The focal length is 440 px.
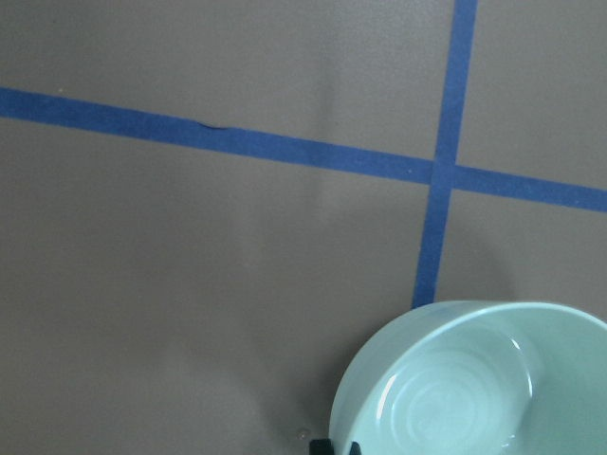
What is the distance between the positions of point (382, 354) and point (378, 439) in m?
0.045

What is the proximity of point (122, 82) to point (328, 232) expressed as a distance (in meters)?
0.094

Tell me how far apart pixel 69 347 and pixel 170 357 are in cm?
3.7

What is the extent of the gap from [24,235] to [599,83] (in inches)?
9.45

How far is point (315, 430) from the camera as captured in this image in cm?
18.5

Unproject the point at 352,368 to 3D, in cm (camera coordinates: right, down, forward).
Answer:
(2.0, 5.7, 18.1)

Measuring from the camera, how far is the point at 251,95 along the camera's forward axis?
0.165 metres

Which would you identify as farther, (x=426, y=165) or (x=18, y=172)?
(x=426, y=165)

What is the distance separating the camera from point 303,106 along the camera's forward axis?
16.9 centimetres

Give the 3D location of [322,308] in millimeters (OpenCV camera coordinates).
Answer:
(8, 32, 177)

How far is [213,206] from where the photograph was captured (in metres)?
0.166

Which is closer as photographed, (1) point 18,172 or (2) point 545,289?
(1) point 18,172

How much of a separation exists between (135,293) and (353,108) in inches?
4.33

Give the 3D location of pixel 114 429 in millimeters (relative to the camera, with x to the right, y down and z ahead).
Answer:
(-74, 78, 171)

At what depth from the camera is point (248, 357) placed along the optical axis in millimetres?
174

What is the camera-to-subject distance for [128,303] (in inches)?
6.59

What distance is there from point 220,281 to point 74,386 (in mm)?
68

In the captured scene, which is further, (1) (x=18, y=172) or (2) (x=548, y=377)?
(2) (x=548, y=377)

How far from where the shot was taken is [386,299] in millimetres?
183

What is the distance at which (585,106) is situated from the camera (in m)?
0.190

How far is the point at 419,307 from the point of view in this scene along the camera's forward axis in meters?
0.186
